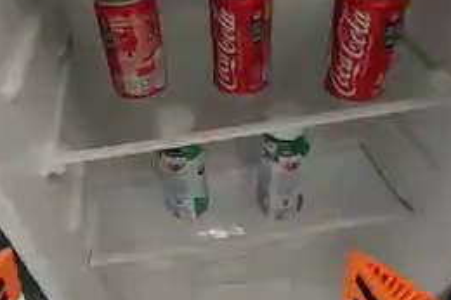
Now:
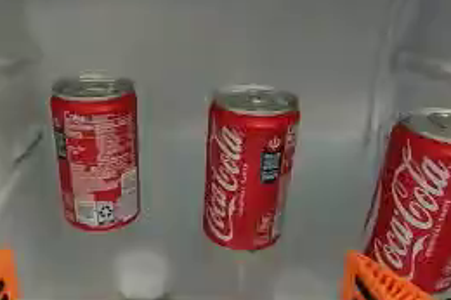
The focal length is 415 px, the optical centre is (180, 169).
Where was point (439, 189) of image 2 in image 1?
[365, 29]
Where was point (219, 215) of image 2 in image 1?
[224, 72]
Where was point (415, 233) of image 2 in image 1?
[354, 61]
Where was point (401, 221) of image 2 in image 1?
[345, 55]
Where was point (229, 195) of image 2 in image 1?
[230, 56]
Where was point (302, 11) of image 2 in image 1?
out of view
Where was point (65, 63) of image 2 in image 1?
out of view
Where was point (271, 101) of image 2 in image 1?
out of view
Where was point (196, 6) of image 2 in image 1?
out of view
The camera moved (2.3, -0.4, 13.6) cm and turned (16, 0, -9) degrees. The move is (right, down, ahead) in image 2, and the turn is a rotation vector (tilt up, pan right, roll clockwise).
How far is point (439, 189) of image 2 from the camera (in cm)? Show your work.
Match in image 1: (365, 29)
Lens distortion: small
With the camera's turn undone = (365, 29) rotated by (-16, 0, 9) degrees = (367, 178)
Disparity in x = 367 − 439 = -72 px
Pixels from centre = 367 − 180 = 187 px
Depth = (focal length × move right − pixels from centre × move ahead) / disparity = (415 × 2.3 − 187 × 13.6) / (-72) = (954.5 − 2543.2) / (-72) = -1588.7 / (-72) = 22.1 cm
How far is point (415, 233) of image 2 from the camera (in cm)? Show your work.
Match in image 1: (354, 61)
Lens distortion: small
With the camera's turn undone = (354, 61) rotated by (-16, 0, 9) degrees = (355, 206)
Disparity in x = 355 − 415 = -60 px
Pixels from centre = 355 − 180 = 175 px
Depth = (focal length × move right − pixels from centre × move ahead) / disparity = (415 × 2.3 − 175 × 13.6) / (-60) = (954.5 − 2380) / (-60) = -1425.5 / (-60) = 23.8 cm
